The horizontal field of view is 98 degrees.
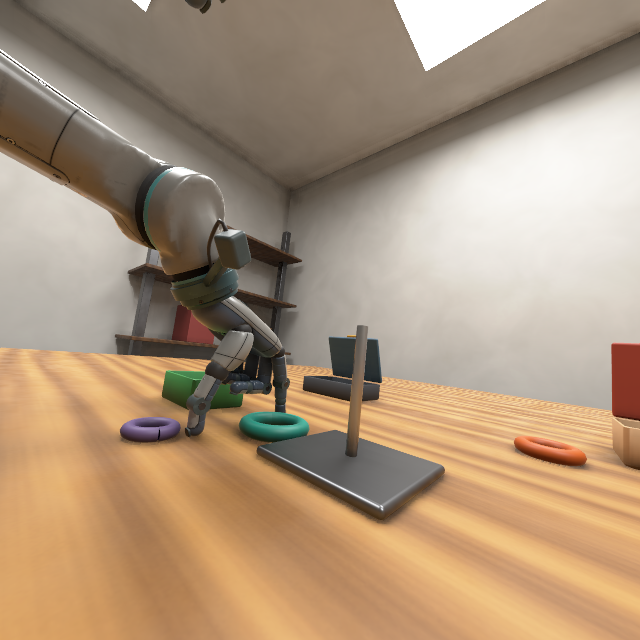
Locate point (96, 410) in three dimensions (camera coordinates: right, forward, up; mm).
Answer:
(-251, 310, -102)

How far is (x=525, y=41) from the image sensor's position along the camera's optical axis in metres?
1.639

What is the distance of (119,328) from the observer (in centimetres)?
211.9

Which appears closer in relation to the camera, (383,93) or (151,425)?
(151,425)

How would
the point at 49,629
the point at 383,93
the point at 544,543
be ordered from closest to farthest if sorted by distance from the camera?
the point at 49,629 < the point at 544,543 < the point at 383,93

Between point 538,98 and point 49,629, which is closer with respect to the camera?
point 49,629

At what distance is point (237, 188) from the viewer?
2.885 meters

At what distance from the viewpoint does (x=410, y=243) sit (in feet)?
7.372

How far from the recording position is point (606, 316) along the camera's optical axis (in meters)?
1.441

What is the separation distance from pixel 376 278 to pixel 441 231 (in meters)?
0.613

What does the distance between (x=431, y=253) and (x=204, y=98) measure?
7.287 ft

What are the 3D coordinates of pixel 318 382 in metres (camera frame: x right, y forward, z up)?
(-0.003, 0.626, -0.141)

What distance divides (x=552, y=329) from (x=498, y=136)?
139.0 cm

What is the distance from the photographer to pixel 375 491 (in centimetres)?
17.3

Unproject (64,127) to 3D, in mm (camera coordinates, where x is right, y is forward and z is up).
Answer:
(-160, 174, 121)

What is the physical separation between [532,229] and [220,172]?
2680 millimetres

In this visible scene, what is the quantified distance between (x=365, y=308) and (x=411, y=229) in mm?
747

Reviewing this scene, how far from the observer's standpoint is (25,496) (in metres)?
0.143

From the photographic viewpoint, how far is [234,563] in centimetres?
11.4

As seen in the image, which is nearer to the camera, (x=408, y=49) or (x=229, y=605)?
(x=229, y=605)

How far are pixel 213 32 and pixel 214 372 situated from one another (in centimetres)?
248.5

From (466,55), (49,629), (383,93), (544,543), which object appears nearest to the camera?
(49,629)

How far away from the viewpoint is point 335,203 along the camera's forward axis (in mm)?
2887
